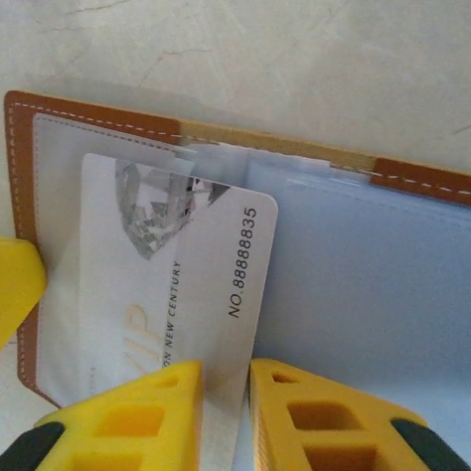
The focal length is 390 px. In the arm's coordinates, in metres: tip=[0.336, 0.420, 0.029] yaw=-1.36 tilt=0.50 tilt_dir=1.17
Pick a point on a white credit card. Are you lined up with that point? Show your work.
White credit card: pixel (194, 263)
Where the gripper would land: (227, 377)
Offset right in the picture ≈ -0.007 m
Offset up in the picture ≈ 0.027 m
Picture right, in the arm's axes = (cos(yaw), sin(yaw)) = (cos(-1.36), sin(-1.36)) = (0.209, -0.978)
Picture up, in the arm's axes = (-sin(yaw), cos(yaw)) = (0.978, 0.209)
Move = offset right * picture right + offset up * picture up = -0.007 * (0.209, -0.978) + 0.027 * (0.978, 0.209) = (0.025, 0.012) m
Goal = tip + move = (0.336, 0.420) + (0.025, 0.012) = (0.361, 0.432) m
Distance to move = sqrt(0.025^2 + 0.012^2) = 0.028 m
Lined up (within 0.02 m)? 0.028 >= 0.02, so no
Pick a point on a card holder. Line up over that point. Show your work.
Card holder: pixel (22, 173)
Where the gripper would land: (227, 377)
Offset right in the picture ≈ -0.067 m
Offset up in the picture ≈ 0.048 m
Picture right, in the arm's axes = (cos(yaw), sin(yaw)) = (cos(-1.36), sin(-1.36)) = (0.209, -0.978)
Picture up, in the arm's axes = (-sin(yaw), cos(yaw)) = (0.978, 0.209)
Move = offset right * picture right + offset up * picture up = -0.067 * (0.209, -0.978) + 0.048 * (0.978, 0.209) = (0.033, 0.076) m
Goal = tip + move = (0.336, 0.420) + (0.033, 0.076) = (0.369, 0.496) m
Distance to move = sqrt(0.033^2 + 0.076^2) = 0.083 m
Lined up before the move (within 0.02 m)? 0.083 >= 0.02, so no
